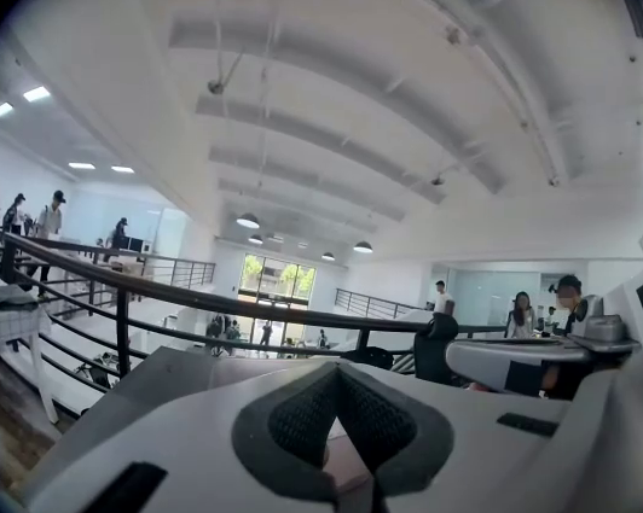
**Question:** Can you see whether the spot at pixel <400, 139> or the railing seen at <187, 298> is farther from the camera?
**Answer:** spot at pixel <400, 139>

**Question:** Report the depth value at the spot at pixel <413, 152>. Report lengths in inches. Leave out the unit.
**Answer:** 113.6

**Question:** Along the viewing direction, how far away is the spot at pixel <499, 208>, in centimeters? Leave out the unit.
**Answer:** 276.2

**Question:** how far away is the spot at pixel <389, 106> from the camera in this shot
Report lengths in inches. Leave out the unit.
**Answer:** 75.6

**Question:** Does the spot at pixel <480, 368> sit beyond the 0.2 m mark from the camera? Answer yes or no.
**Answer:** No

